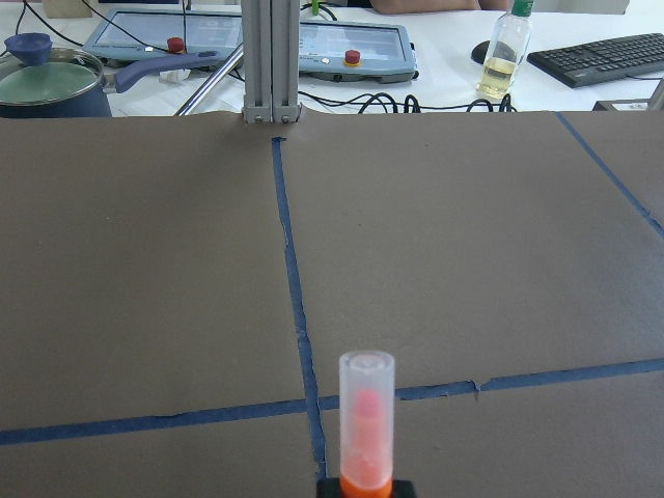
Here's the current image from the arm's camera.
What's the camera-distance offset of point (x=620, y=28) beyond point (x=294, y=395), in inches?
33.3
Find the depth of point (x=175, y=329). (in inches)
15.0
Where along the depth axis is point (x=549, y=289), counting from the camera, in inches?
17.4
Give me the range from the camera to point (x=233, y=238). (in inches)
18.0
Judging from the image, how far is point (x=175, y=329) from point (x=581, y=153), in inches?
20.8
How far is point (x=581, y=153) from where the picture was taken, in inches?
24.1
From this vantage point, how far off is point (x=205, y=42), in inches?
36.0
